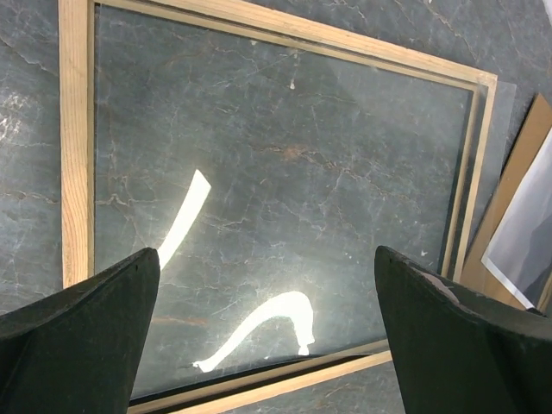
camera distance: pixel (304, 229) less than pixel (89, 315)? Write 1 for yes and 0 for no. 0
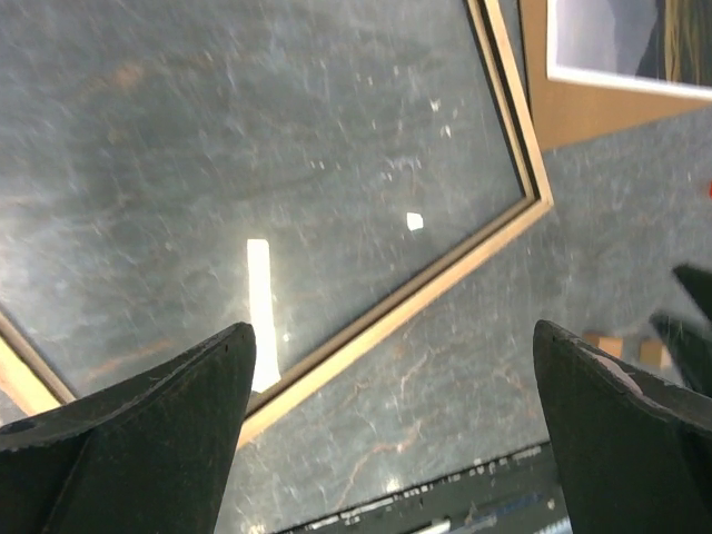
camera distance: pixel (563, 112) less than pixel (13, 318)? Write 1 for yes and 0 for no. 0
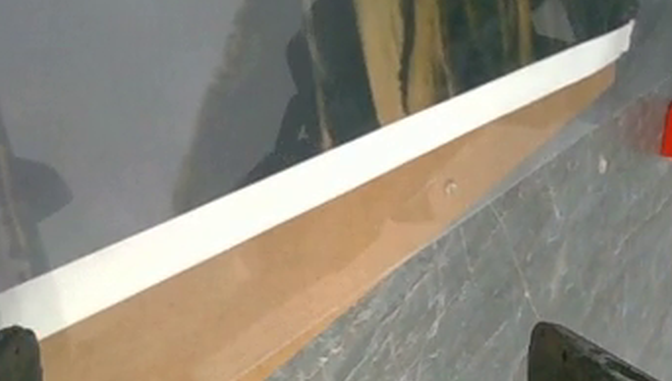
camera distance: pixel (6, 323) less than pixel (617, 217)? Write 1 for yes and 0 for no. 1
